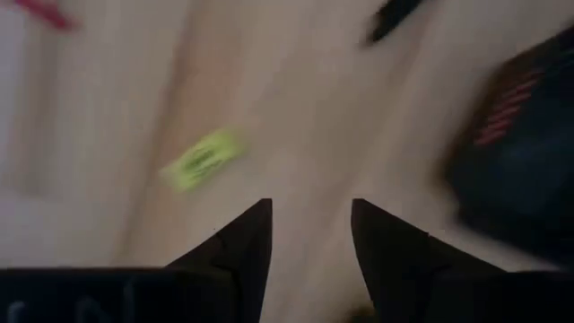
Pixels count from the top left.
Looking through the camera, the yellow eraser located at (202,161) is about 7.7 inches away.
Looking through the camera, the spot at pixel (374,100) is about 7.5 inches away.
Looking through the camera, the spot at pixel (189,161) is about 7.7 inches away.
Looking through the camera, the spot at pixel (374,120) is about 7.6 inches away.
Looking through the camera, the spot at pixel (379,69) is about 7.3 inches away.
